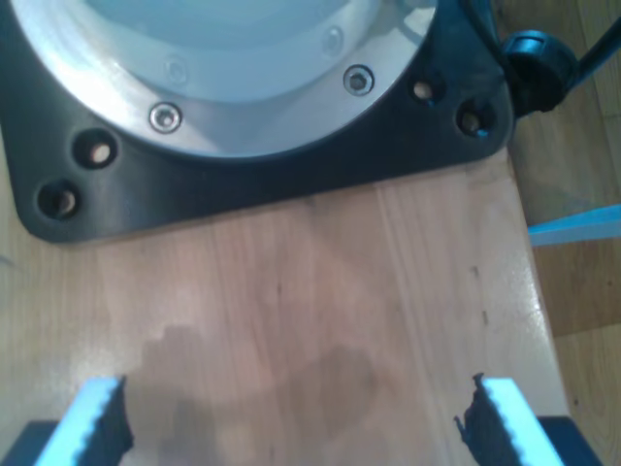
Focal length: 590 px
Compute the depth of the surface at (215, 240) in camera coordinates. Give it in inches.
The scene depth at the surface at (215, 240) is 6.9 inches.
Estimate the distance that separates the surface at (215, 240) and the surface at (249, 249). Give it in inches.
A straight line from the surface at (215, 240) to the surface at (249, 249) would be 0.4 inches long.
Determine whether the surface at (243, 193) is positioned at a distance of less than 5 inches from the camera. Yes or no?
No
Tell me how far it is between the surface at (243, 196) and the surface at (112, 127). Give it in inches.
The actual distance between the surface at (243, 196) and the surface at (112, 127) is close to 1.6 inches.
Camera distance of the surface at (470, 296) in inches?
The estimated depth of the surface at (470, 296) from the camera is 7.1 inches.
Depth of the surface at (69, 102) from the viewer in inches?
Relative to the camera, the surface at (69, 102) sits at a depth of 6.6 inches.
Guess how far the surface at (249, 249) is from the lens. Give it in inches.
From where the picture was taken, the surface at (249, 249) is about 6.9 inches away.
